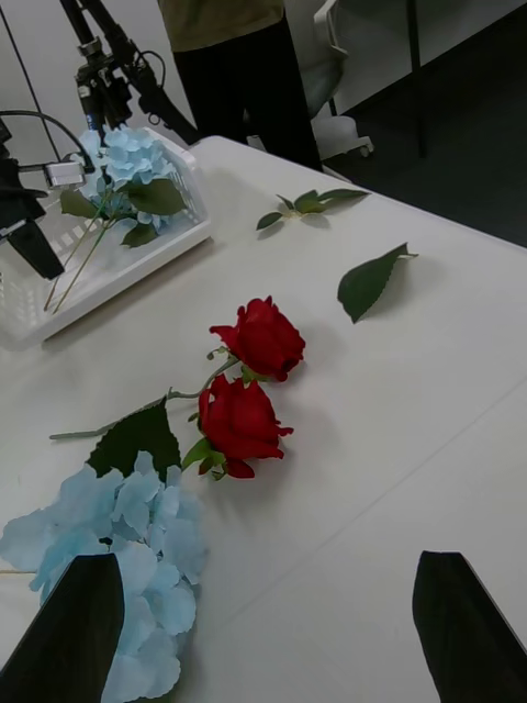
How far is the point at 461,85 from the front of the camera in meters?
2.32

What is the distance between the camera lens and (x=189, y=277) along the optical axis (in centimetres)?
61.5

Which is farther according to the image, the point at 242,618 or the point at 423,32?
the point at 423,32

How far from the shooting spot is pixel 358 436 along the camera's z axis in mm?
362

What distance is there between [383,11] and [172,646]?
2.95 meters

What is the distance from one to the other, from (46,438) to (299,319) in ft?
1.06

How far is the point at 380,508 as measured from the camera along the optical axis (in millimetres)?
317

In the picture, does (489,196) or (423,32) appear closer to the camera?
(489,196)

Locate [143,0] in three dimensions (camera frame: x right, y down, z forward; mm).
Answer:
(-482, -1479, 1790)

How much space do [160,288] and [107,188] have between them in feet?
0.57

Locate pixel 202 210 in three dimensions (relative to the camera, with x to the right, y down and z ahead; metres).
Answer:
(-0.081, -0.207, 0.626)

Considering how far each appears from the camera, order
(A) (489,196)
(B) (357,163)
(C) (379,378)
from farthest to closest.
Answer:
(B) (357,163) > (A) (489,196) > (C) (379,378)

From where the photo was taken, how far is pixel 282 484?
357mm

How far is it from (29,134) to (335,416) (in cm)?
209.2

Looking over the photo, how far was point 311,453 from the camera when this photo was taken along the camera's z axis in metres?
0.37

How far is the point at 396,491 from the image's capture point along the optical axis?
32.1cm

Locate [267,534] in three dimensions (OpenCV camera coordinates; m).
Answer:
(0.007, 0.141, 0.334)

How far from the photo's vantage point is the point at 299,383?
1.378 ft

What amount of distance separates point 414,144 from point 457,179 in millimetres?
426

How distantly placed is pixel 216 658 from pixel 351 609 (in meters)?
0.10

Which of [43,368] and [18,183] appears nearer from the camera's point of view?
[18,183]

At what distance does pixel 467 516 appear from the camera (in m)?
0.29

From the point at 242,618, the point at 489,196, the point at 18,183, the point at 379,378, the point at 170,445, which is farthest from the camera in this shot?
the point at 489,196
